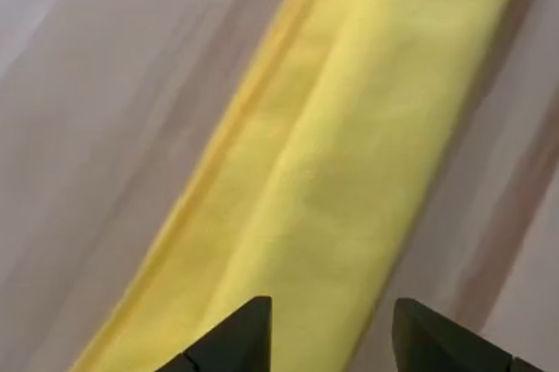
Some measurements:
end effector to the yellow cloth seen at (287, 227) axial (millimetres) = 80
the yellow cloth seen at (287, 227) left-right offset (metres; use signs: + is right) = -0.015
